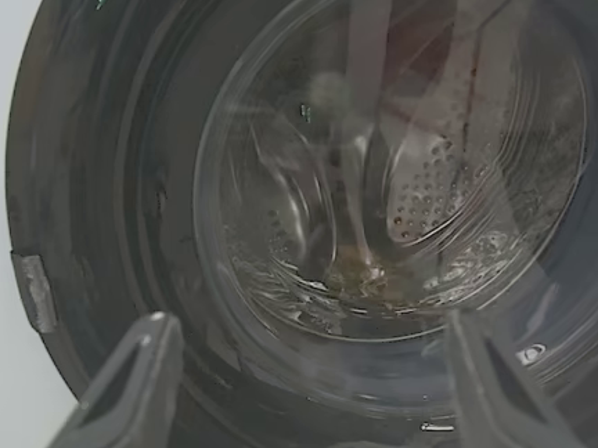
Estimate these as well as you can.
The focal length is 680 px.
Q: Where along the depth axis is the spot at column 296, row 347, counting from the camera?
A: Around 47.3 cm.
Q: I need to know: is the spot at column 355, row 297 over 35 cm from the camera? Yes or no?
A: Yes.
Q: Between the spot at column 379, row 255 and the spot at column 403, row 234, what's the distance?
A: Around 2.2 cm.
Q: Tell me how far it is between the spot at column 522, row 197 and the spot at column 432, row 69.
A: Around 12.0 cm.
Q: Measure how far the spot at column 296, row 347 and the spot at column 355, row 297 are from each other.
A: Around 5.7 cm.
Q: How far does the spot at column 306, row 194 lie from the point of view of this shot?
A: Around 45.6 cm.
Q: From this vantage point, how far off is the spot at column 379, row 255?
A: Around 48.6 cm.
